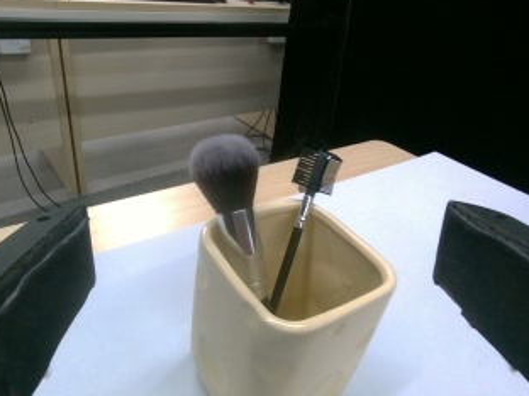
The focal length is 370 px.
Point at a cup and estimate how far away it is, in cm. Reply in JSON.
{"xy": [265, 354], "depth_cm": 15.5}
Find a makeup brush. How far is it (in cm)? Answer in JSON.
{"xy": [222, 154], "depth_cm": 17.5}
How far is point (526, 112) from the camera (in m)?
0.87
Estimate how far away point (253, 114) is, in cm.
192.0
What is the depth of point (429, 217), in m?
0.43
